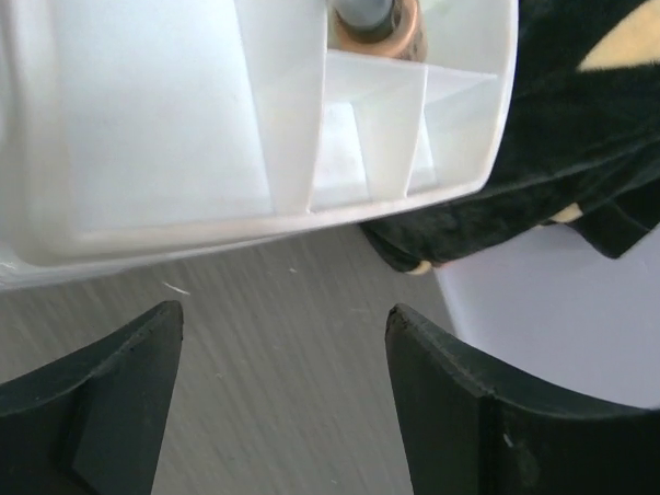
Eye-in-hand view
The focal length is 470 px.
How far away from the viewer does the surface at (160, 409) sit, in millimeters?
Roughly 122mm.
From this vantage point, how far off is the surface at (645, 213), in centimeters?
Close to 44.5cm.
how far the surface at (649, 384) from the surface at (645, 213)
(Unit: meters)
Approximately 0.212m.
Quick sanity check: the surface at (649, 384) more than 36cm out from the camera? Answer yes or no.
Yes.
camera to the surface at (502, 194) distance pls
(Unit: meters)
Depth: 0.407m.
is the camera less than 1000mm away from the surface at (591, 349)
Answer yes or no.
Yes.
